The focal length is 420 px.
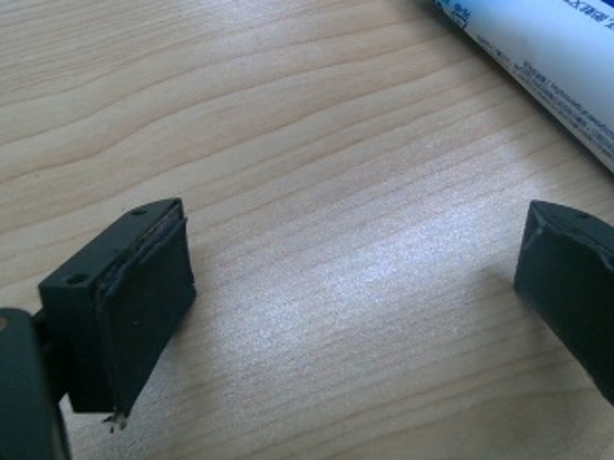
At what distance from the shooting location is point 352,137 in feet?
0.40

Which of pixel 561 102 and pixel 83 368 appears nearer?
pixel 83 368

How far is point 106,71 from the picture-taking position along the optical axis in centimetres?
13.6

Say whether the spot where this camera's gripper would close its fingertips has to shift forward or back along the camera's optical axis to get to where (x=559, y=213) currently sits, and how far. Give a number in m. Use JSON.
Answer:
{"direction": "back", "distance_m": 0.031}

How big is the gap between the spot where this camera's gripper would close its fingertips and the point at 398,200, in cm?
1.4

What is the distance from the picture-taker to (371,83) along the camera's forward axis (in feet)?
0.43

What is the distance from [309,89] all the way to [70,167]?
0.242 ft

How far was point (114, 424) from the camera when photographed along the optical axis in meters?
0.09

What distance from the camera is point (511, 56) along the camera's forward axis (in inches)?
4.71

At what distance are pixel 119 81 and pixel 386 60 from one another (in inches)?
3.37

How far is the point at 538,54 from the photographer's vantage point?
113 mm

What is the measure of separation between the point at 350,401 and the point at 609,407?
5.9cm

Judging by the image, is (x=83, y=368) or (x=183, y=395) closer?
(x=83, y=368)

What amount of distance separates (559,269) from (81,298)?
83 millimetres

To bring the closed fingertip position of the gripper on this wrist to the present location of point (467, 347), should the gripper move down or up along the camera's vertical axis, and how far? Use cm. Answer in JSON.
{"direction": "down", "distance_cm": 2.6}

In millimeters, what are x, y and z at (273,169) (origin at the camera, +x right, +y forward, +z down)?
(-9, 119, -17)

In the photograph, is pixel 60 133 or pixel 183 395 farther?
pixel 60 133

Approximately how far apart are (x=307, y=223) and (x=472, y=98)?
0.07 meters

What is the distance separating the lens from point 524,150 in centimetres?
12.0

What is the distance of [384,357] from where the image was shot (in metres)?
0.10

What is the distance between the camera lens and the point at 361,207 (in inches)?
4.46

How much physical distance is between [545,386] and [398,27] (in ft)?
0.39

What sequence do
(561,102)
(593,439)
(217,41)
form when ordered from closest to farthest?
(593,439) < (561,102) < (217,41)

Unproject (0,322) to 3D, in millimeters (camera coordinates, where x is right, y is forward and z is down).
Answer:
(-45, 64, 14)

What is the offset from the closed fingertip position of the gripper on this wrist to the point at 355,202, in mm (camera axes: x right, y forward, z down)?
(-2, 3, -10)

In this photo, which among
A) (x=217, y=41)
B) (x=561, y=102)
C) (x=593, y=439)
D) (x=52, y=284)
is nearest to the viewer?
(x=52, y=284)

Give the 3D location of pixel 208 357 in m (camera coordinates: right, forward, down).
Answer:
(-0.023, 0.099, 0.030)
